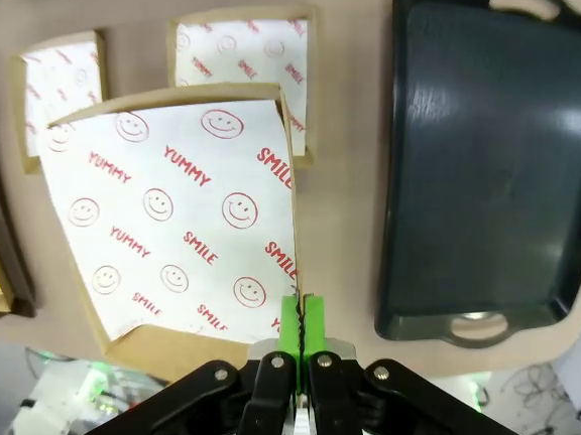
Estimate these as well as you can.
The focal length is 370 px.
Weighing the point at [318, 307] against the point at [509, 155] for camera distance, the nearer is the point at [318, 307].
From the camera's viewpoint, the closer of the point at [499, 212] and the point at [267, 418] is the point at [267, 418].
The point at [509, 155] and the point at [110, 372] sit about thirty-three inches from each other.
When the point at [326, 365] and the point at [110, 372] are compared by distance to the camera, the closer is the point at [326, 365].
